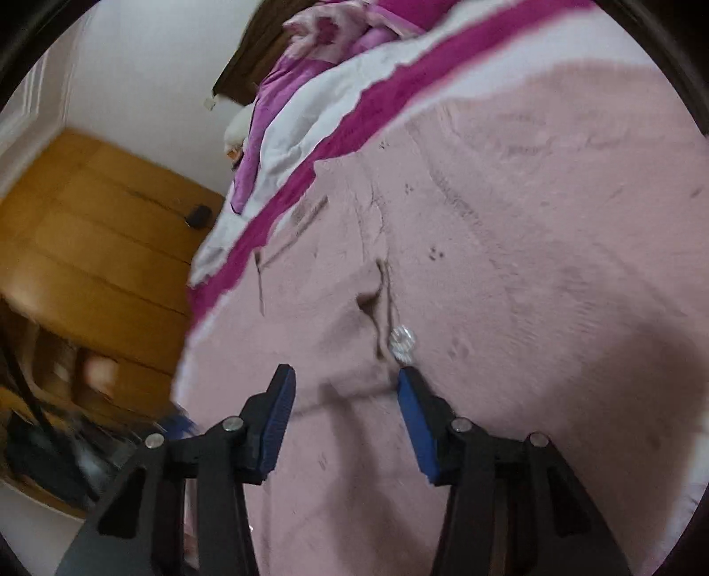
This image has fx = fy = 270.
**Please report the distance between the lens and pixel 147,129. Answer in metres.**
approximately 1.427 meters

**please estimate depth for pixel 291,286
Answer in metres.**
approximately 0.226 meters

**Estimate depth: pixel 214,289. Answer in metres.**
approximately 0.549 meters

**From the camera's point of view, which is nearer: pixel 131,336 or pixel 296,149?**
pixel 296,149

**Camera distance of pixel 320,382, in metres?**
approximately 0.147 meters

